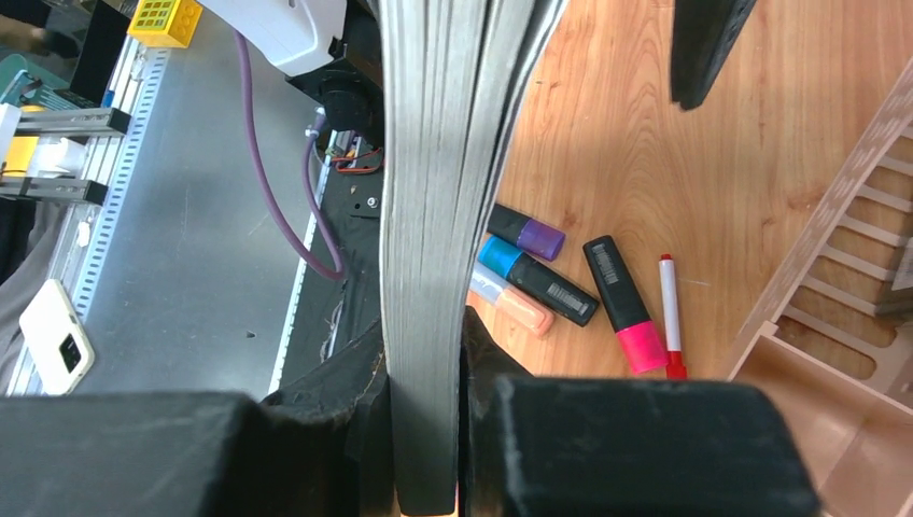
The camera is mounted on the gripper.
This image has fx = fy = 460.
If a vertical line is drawn on the image halfway between the blue cap at x=499, y=253 and the pink cap at x=642, y=344, is the pink cap at x=642, y=344 to its left or right?
1: right
2: left
Answer: 1
Is this statement false or true: the pink cap at x=642, y=344 is not to the right of the blue cap at x=499, y=253?
1: true
2: false
Answer: 2
